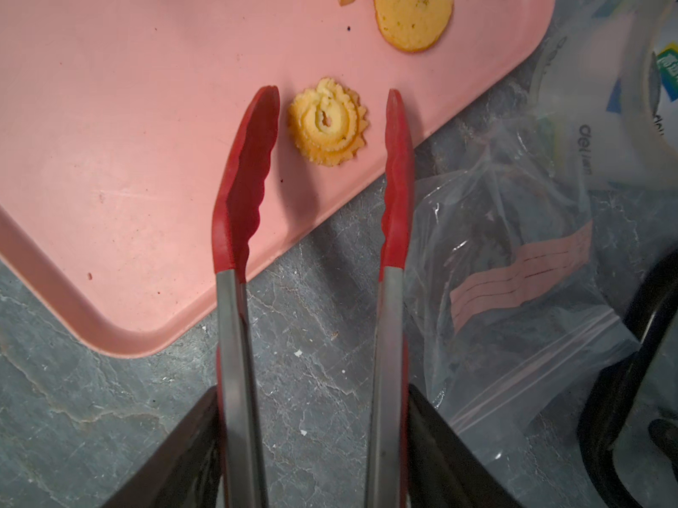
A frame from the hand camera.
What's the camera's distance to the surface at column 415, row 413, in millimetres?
~84 millimetres
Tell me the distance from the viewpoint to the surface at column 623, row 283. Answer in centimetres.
~21.5 centimetres
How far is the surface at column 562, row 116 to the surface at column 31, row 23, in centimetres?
~27.2 centimetres
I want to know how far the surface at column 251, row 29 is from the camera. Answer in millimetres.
~139 millimetres
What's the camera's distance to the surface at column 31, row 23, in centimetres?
~11.9 centimetres
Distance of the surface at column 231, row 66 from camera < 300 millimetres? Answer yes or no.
yes
